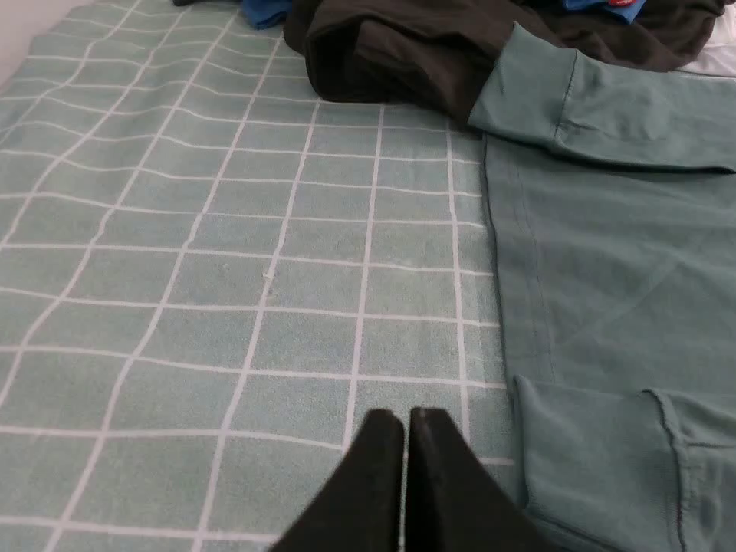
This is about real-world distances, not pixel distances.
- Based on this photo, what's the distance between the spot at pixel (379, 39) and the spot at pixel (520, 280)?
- Around 20.5 centimeters
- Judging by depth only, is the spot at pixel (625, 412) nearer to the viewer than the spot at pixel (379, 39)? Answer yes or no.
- Yes
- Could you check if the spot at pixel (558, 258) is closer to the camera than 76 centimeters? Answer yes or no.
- Yes
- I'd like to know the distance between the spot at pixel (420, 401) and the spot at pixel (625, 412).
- Around 8.3 centimeters
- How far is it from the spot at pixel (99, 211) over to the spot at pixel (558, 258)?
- Around 25.3 centimeters
